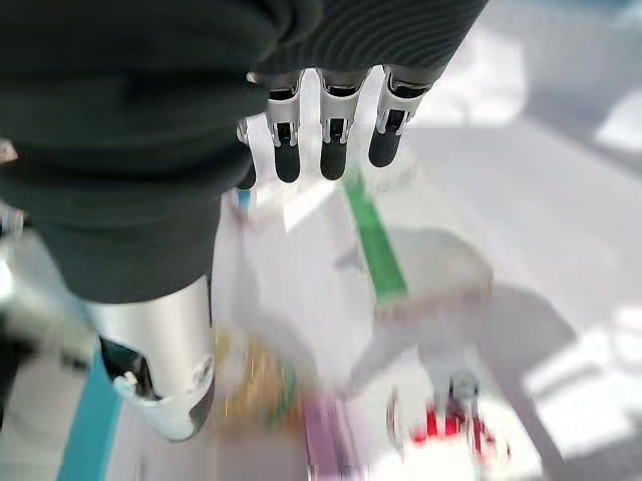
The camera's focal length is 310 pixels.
Q1. hey which is further back, pixel (293,150) or pixel (454,233)
A1. Pixel (454,233)

Q2. Please report the distance between the lens and pixel (360,276). I need it in millimetres. Roughly is fine.
A2. ~263 millimeters

Q3. Less than 220 millimeters from the camera: is that where pixel (424,168) is?
A3. Nope

Q4. How far back from the lens is pixel (121,56), in millimetres? Roughly is fine.
A4. ~39 millimeters

